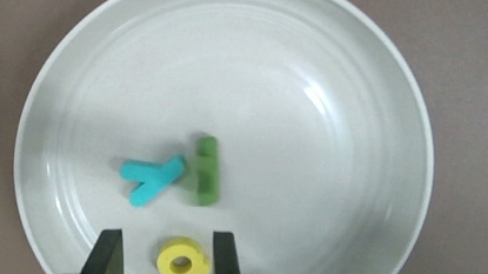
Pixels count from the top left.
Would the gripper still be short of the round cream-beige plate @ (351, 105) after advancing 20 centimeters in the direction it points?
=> No
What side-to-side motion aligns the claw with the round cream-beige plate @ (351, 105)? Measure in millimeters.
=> It comes to 87 millimeters right.
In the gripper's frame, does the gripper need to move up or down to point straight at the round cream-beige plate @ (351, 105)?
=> You'd move up.
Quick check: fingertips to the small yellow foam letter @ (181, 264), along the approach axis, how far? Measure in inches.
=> Roughly 3.1 inches ahead of the tips.
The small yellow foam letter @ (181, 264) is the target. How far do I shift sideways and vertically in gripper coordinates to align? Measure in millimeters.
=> Shift 2 millimeters right and 42 millimeters down.
